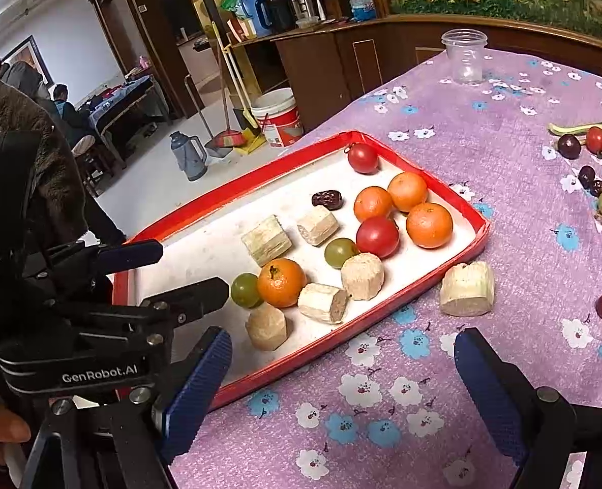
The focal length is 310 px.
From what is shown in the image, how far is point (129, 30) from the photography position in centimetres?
310.9

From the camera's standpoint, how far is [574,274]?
0.168 metres

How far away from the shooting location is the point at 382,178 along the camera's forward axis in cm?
30.3

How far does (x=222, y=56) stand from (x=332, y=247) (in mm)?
2112

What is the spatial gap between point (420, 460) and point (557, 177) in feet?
0.915

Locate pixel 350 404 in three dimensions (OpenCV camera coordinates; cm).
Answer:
(2.8, 9.9, 17.4)

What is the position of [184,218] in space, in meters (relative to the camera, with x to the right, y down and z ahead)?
(-0.125, -0.027, 0.317)

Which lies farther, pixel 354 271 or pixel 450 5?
pixel 450 5

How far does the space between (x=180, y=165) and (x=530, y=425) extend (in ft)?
7.524

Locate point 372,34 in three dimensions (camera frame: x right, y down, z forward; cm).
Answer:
(30.1, -97.5, 118.6)

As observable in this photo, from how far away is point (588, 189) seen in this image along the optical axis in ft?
0.665

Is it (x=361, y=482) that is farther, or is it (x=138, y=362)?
(x=361, y=482)

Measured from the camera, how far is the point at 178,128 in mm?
3141

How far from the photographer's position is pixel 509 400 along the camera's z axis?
0.062 m

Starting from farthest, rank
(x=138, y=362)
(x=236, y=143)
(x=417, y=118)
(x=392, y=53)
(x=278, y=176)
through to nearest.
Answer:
(x=236, y=143) > (x=392, y=53) > (x=417, y=118) > (x=278, y=176) > (x=138, y=362)

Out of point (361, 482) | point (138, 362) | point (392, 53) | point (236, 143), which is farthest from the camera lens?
point (236, 143)

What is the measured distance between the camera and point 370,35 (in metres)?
1.191

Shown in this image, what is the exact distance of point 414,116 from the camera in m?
0.377

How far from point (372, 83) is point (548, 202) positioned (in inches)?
55.24

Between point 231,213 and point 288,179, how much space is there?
0.236 feet

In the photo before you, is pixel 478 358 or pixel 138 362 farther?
pixel 138 362

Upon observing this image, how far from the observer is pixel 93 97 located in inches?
131.90

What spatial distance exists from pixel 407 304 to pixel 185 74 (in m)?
3.704
